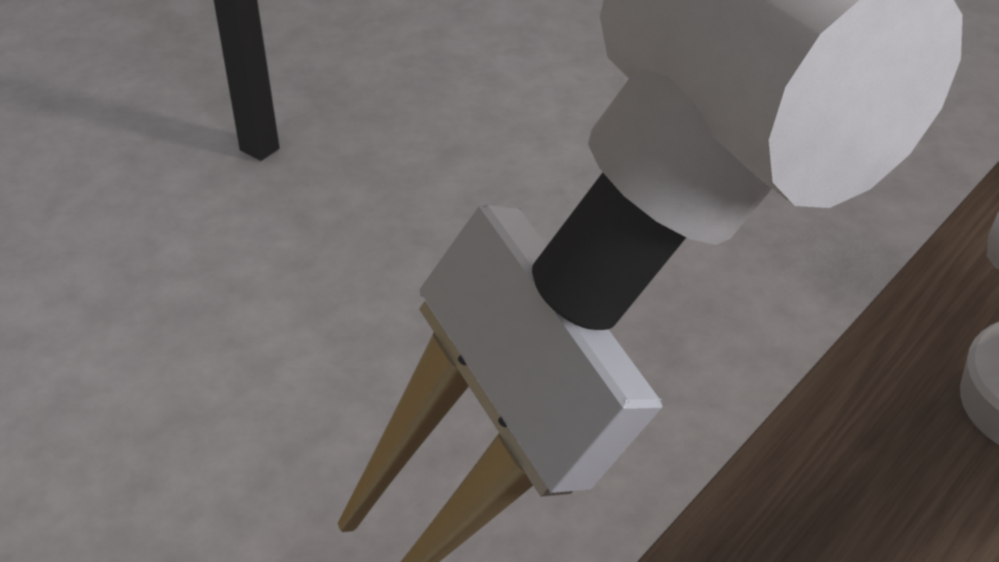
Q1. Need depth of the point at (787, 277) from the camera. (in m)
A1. 2.03 m

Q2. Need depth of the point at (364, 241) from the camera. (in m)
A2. 2.11 m

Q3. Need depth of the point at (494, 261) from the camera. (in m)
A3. 0.59 m

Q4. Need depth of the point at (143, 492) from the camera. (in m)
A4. 1.76 m

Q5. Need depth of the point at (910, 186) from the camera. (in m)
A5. 2.18 m

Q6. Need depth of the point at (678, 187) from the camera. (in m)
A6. 0.51 m

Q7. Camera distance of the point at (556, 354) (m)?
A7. 0.56 m

